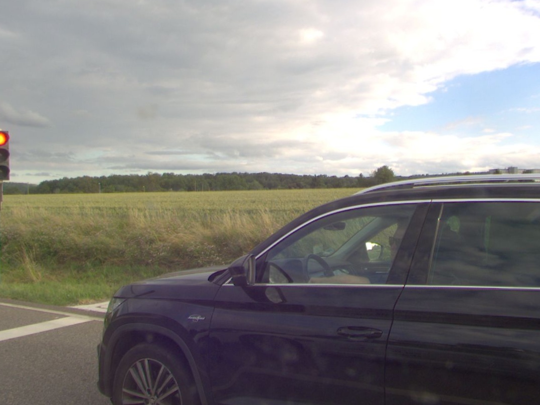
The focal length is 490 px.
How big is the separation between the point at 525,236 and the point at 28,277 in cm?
1245

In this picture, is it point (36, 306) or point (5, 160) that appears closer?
point (36, 306)

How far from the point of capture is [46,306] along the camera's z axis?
27.1ft

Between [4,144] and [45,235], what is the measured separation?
475 cm

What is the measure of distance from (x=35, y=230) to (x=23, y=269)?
1544 mm

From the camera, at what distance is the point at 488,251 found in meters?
2.36

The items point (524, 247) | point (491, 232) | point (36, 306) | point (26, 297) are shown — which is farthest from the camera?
point (26, 297)

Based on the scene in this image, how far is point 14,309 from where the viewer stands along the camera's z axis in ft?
26.3

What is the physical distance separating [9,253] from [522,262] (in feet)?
55.5

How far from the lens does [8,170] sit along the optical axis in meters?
11.4

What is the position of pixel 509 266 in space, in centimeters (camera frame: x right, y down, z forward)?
(103, 26, 211)

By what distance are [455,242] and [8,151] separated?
11.6m

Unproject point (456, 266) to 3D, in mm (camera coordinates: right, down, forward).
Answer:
(885, 293, 2344)

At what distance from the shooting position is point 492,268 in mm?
2133

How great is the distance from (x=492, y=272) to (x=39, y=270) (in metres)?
12.5

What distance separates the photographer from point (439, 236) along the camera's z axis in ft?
7.62

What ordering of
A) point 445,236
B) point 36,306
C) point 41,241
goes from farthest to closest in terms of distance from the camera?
point 41,241
point 36,306
point 445,236

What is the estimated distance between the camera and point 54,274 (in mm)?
14015

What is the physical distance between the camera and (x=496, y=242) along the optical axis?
2.24 meters

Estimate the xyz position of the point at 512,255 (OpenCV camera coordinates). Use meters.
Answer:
(1.08, 0.23, 2.20)

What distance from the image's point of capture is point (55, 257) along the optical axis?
1474 cm

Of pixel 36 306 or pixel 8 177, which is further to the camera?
pixel 8 177

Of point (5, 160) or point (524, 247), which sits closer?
point (524, 247)
